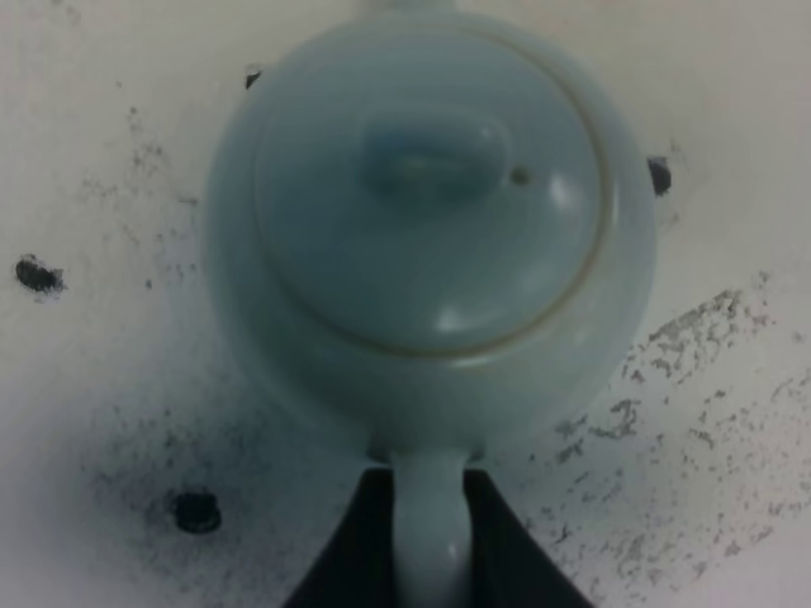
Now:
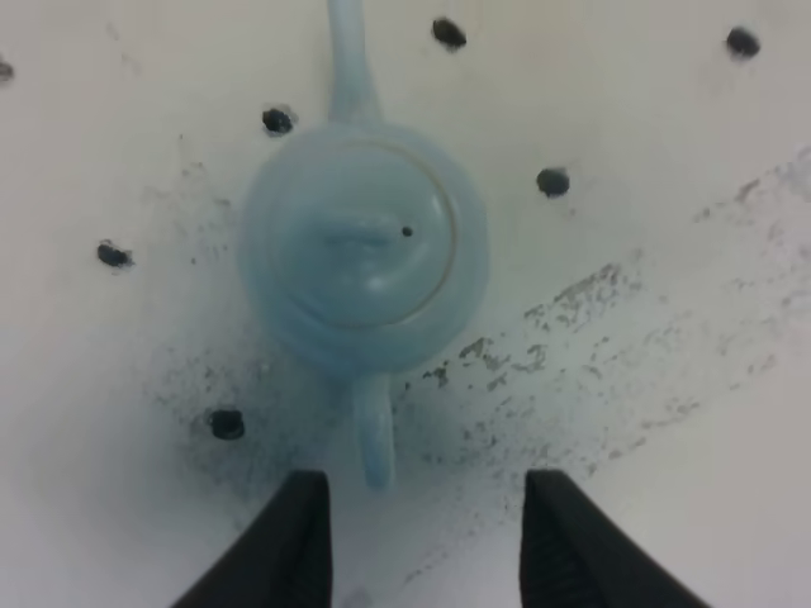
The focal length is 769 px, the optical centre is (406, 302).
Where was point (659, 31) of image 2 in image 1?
out of view
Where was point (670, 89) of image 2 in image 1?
out of view
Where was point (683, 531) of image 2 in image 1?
out of view
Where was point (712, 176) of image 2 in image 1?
out of view
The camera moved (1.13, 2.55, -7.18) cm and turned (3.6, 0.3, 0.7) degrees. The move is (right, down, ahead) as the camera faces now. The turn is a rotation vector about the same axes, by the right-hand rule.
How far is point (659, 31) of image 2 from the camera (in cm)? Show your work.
Same point in image 1: out of view, so can't triangulate
Estimated depth ≈ 26.9 cm
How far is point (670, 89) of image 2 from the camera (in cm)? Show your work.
Same point in image 1: out of view, so can't triangulate
Estimated depth ≈ 26.7 cm
